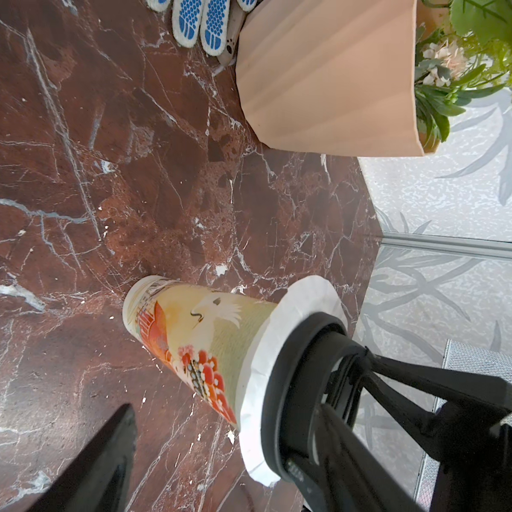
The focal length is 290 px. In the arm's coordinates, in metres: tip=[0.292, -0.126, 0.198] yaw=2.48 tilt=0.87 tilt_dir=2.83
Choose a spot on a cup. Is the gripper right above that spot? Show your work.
Cup: pixel (197, 326)
Where the gripper would land: (42, 291)
Error right in the picture ~ 0.059 m
Error up in the picture ~ -0.014 m
Picture right, in the arm's axes = (cos(yaw), sin(yaw)) = (cos(2.48), sin(2.48)) = (-0.789, 0.614)
Picture up, in the arm's axes = (-sin(yaw), cos(yaw)) = (-0.614, -0.789)
Move = error right * picture right + error up * picture up = 0.059 * (-0.789, 0.614) + (-0.014) * (-0.614, -0.789) = (-0.038, 0.047) m
New position = tip + move = (0.292, -0.126) + (-0.038, 0.047) = (0.254, -0.079) m
Length of the move = sqrt((-0.038)**2 + 0.047**2) = 0.060 m
Lined up (within 0.02 m)? 0.060 >= 0.02, so no
